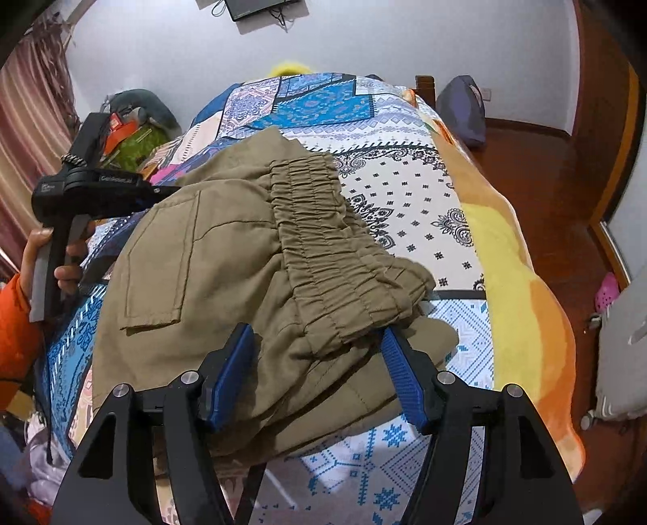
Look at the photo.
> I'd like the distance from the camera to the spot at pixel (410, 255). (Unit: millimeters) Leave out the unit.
177
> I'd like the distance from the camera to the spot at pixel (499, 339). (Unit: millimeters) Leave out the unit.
125
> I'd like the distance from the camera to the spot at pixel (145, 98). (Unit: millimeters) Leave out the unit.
1094
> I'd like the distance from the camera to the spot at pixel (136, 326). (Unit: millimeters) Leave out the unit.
114
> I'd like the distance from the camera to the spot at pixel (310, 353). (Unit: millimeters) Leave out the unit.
112
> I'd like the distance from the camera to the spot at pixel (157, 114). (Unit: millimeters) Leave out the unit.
1233
